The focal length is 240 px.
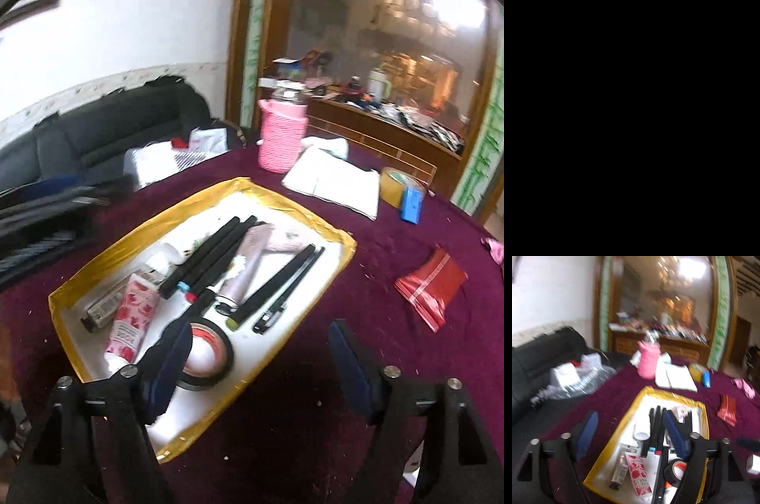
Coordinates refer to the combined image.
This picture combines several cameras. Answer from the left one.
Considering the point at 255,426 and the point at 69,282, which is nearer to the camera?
the point at 255,426

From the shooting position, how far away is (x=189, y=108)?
3.881ft

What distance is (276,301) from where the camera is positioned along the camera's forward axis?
23.0 cm

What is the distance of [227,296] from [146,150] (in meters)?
1.015

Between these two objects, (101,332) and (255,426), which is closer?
(255,426)

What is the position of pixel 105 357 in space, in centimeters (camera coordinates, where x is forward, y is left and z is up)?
(16.0, 12.5, -8.7)

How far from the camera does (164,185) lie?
0.392 meters

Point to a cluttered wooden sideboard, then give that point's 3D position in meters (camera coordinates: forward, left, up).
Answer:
(384, 116), at (0.898, -0.637, 0.671)

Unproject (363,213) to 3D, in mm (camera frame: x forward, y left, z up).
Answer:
(375, -190, 67)

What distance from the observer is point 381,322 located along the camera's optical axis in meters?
0.231

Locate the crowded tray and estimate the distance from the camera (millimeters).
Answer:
(342, 248), 270 millimeters

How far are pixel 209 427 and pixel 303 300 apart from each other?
0.503 ft

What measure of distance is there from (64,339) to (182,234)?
185 millimetres

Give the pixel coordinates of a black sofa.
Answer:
(109,128)

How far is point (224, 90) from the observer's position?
155.3 centimetres

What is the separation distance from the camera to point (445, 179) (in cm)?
84.8

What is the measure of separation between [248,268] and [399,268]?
0.226 metres

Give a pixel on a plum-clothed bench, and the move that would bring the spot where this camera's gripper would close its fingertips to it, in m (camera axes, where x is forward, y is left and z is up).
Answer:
(431, 309), offset (0.102, -0.218, -0.027)

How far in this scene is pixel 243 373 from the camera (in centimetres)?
18.5

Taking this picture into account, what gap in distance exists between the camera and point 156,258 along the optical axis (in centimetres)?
26.5

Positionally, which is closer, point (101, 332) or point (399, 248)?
point (101, 332)
